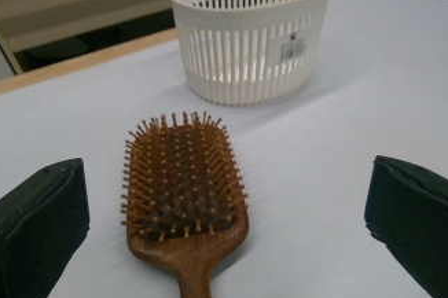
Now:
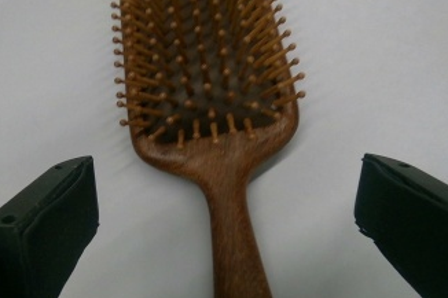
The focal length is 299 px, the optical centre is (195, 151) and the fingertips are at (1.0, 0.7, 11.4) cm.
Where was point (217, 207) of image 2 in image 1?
[186, 288]
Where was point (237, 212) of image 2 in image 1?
[200, 292]
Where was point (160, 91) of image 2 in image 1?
[151, 202]
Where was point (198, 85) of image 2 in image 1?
[177, 200]
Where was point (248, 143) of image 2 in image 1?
[210, 241]
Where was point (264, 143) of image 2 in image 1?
[223, 242]
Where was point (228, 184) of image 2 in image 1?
[195, 271]
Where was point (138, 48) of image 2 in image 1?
[139, 176]
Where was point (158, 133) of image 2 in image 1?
[147, 231]
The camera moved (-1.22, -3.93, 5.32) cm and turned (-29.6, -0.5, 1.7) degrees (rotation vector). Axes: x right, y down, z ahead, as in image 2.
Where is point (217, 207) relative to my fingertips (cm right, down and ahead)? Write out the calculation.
In image 1: (186, 288)
Lens distortion: small
Without the rotation = (186, 288) rotated by (29.6, 0.5, -1.7) degrees = (191, 125)
Disparity in y = 125 − 207 = -82 px
Pixels from centre = 125 − 151 = -26 px
Depth = (focal length × move down − pixels from centre × move ahead) ÷ disparity = (299 × (-3.93) − (-26) × 5.32) ÷ (-82) = (-1175.07 − (-138.32)) ÷ (-82) = -1036.75 ÷ (-82) = 12.6 cm
Right of the camera = (x − centre x) × depth ÷ focal length = (217 − 195) × 12.6 ÷ 299 = 0.9 cm
Down from the camera = (y − centre y) × depth ÷ focal length = (207 − 151) × 12.6 ÷ 299 = 2.4 cm
From the fingertips = (right, down, depth) − fingertips = (0.9, 2.4, 12.6) − (1.0, 0.7, 11.4) = (-0.1, 1.7, 1.2) cm
Would closing now pinch that exact spot? no
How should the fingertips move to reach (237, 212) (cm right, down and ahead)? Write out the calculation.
In image 1: (200, 292)
Lens distortion: small
Without the rotation = (200, 292) rotated by (29.6, 0.5, -1.7) degrees = (204, 128)
Disparity in y = 128 − 212 = -84 px
Pixels from centre = 128 − 151 = -23 px
Depth = (focal length × move down − pixels from centre × move ahead) ÷ disparity = (299 × (-3.93) − (-23) × 5.32) ÷ (-84) = (-1175.07 − (-122.36)) ÷ (-84) = -1052.71 ÷ (-84) = 12.5 cm
Right of the camera = (x − centre x) × depth ÷ focal length = (237 − 195) × 12.5 ÷ 299 = 1.8 cm
Down from the camera = (y − centre y) × depth ÷ focal length = (212 − 151) × 12.5 ÷ 299 = 2.6 cm
From the fingertips = (right, down, depth) − fingertips = (1.8, 2.6, 12.5) − (1.0, 0.7, 11.4) = (0.8, 1.9, 1.1) cm
Would closing now pinch that exact spot? no
